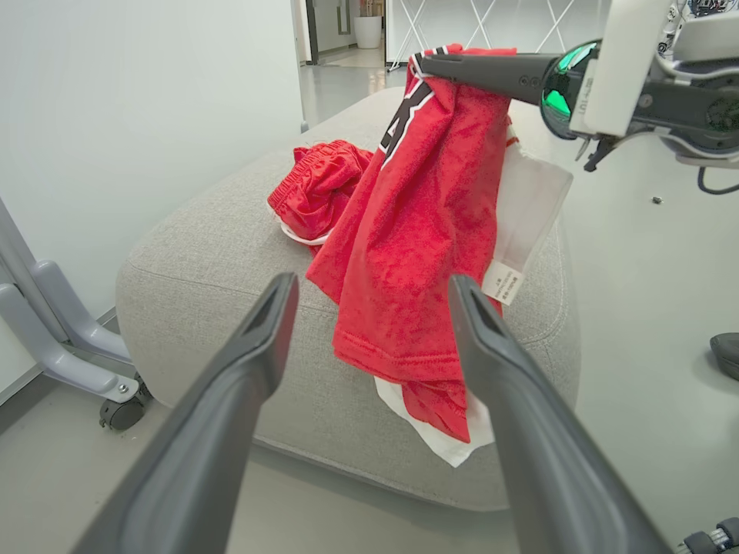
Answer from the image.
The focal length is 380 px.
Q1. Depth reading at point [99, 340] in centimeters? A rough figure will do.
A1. It's 68 cm away.

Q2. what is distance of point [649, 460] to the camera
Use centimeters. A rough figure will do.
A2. Close to 58 cm.

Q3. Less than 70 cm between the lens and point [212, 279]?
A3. yes

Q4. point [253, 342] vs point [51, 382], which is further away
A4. My answer is point [51, 382].

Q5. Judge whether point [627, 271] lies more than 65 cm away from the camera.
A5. yes

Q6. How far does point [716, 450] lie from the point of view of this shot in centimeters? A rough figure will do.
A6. Somewhere near 58 cm.

